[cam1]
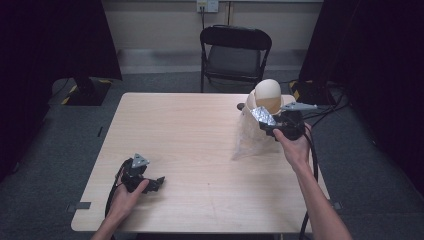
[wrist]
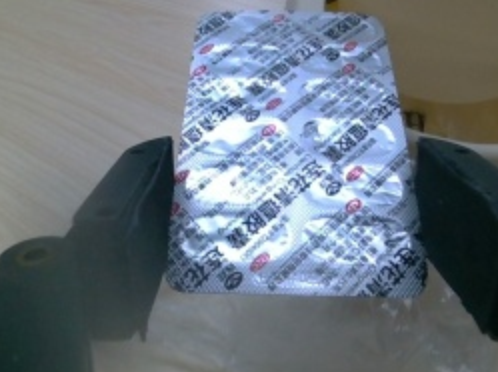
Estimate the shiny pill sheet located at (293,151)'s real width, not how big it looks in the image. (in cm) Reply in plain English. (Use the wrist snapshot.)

5.0 cm wide.

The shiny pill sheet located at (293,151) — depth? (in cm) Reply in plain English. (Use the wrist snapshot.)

9.2 cm, roughly.

